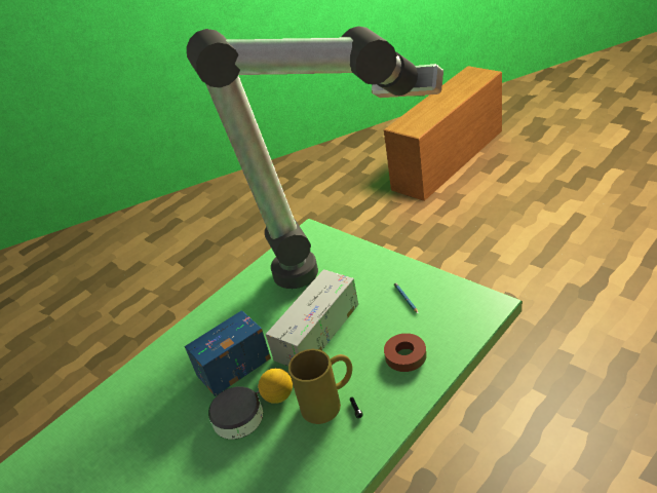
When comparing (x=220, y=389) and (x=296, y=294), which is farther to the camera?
(x=296, y=294)

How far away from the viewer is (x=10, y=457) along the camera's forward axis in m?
1.116

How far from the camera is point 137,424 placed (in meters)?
1.128

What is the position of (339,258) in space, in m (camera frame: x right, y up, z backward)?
(0.022, -0.025, -1.391)

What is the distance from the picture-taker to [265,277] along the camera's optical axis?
138.0cm

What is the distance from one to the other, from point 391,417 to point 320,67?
1.856 feet

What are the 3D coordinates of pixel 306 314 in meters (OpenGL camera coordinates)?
(-0.039, -0.120, -1.172)

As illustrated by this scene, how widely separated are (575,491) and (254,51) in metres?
1.464

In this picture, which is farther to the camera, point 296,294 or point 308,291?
point 296,294

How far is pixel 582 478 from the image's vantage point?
1836 mm

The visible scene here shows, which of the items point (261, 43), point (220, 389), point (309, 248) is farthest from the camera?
point (309, 248)

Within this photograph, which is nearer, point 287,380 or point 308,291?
point 287,380

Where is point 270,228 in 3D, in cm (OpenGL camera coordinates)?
(-11.0, 3.4, -126.9)

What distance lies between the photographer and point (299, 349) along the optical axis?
44.28 inches

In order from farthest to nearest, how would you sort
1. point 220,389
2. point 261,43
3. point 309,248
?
point 309,248
point 220,389
point 261,43

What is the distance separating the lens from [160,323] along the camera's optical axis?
8.621 feet

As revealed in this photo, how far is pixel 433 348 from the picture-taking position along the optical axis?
1.153m

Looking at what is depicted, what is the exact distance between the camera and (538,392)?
6.824ft

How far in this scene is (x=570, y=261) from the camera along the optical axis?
2.524 metres

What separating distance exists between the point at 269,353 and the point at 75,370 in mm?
1579

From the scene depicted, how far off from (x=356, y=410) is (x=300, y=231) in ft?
1.246

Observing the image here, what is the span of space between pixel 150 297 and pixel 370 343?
1775 mm

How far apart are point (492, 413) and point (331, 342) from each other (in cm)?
103.7
